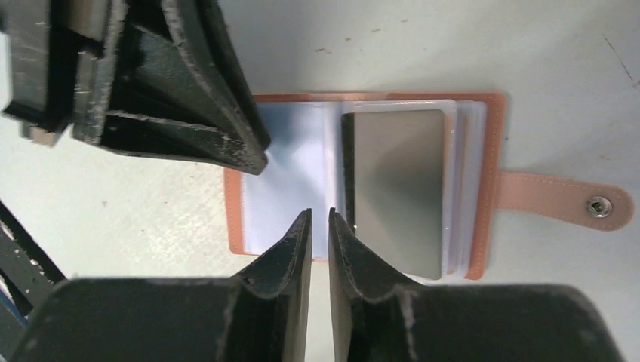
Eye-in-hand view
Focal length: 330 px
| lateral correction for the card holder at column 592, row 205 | Right. |
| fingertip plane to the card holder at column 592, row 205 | 1.5cm. |
